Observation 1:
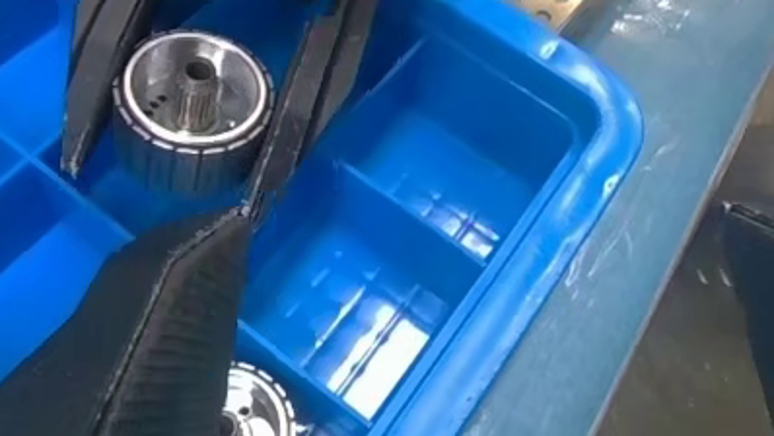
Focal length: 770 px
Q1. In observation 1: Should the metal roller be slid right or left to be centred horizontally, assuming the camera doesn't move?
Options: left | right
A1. right

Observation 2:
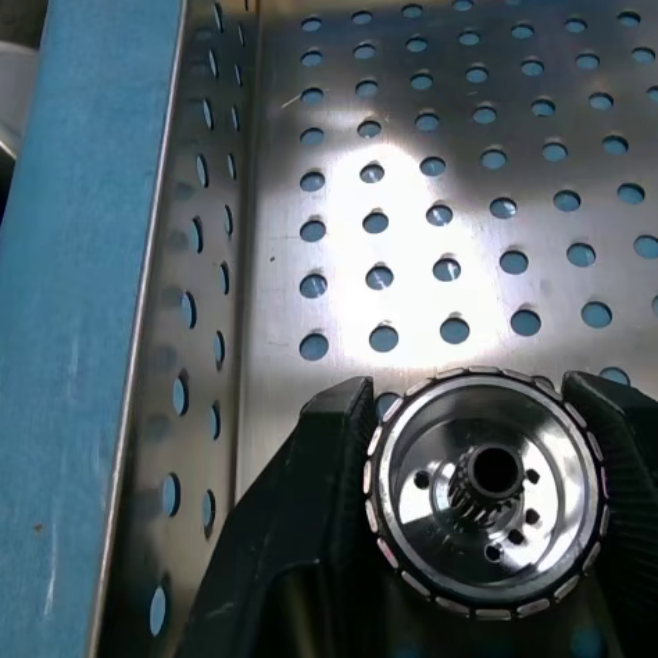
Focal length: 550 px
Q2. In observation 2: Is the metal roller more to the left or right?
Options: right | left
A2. right

